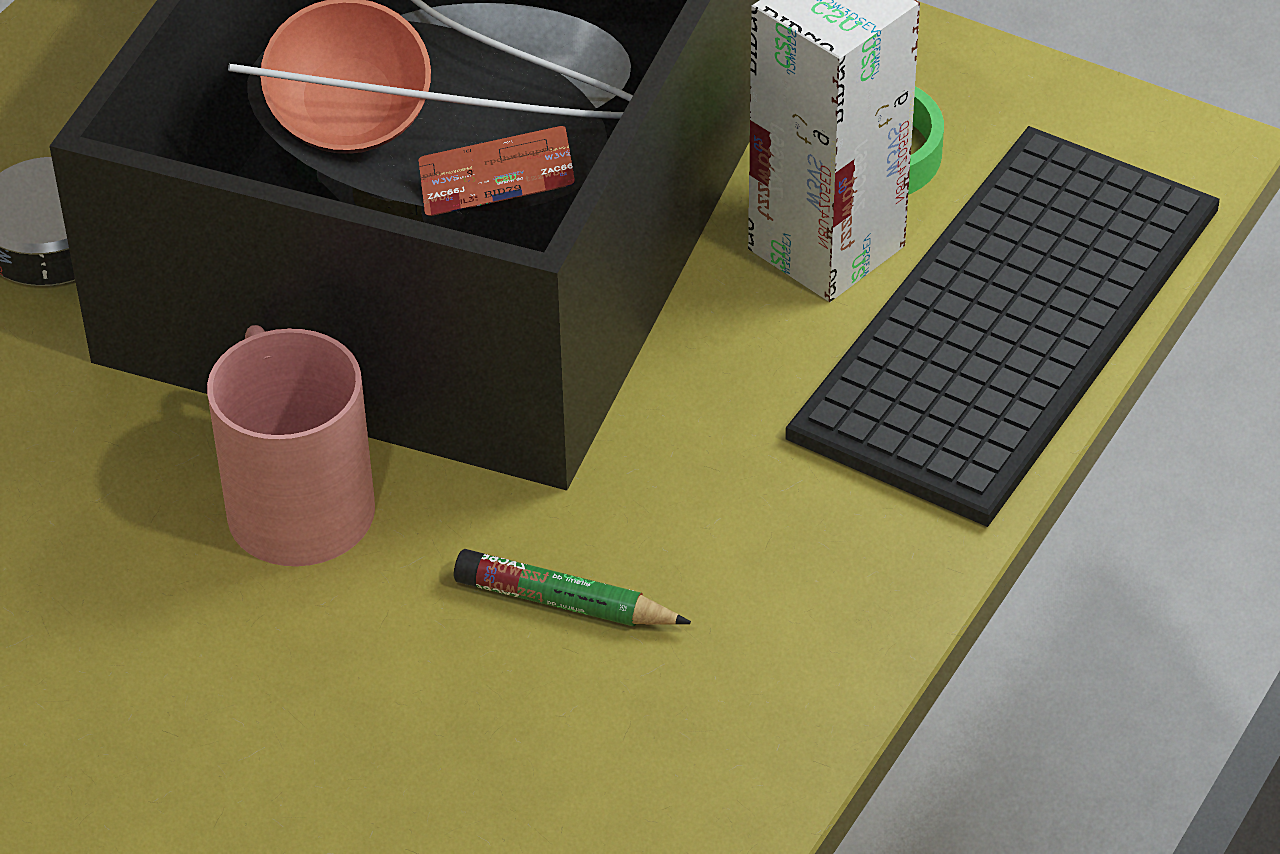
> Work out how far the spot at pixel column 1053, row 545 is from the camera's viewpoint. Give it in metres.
I'd estimate 2.85 m.
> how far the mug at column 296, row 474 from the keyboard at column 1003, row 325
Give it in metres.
The distance is about 0.43 m.
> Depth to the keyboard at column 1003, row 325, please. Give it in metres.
The keyboard at column 1003, row 325 sits about 1.92 m away.
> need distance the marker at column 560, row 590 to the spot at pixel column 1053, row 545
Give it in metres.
Straight line: 1.14 m.
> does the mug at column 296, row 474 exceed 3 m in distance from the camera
no
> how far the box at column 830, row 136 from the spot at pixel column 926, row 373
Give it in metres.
It comes to 0.15 m.
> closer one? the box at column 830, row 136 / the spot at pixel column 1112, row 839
Should be the box at column 830, row 136.
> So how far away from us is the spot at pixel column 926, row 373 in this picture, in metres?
About 1.89 m from the camera.
